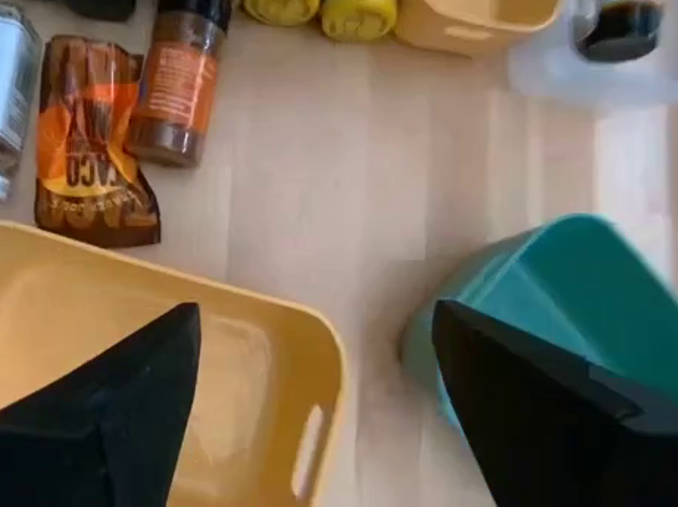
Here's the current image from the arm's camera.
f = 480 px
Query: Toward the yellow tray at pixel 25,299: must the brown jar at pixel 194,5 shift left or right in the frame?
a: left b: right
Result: a
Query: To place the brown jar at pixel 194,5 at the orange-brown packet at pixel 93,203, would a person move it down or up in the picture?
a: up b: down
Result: b
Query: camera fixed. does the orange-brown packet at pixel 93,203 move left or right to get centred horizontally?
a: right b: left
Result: a
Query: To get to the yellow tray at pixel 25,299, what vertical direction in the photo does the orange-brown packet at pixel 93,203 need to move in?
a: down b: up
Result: a
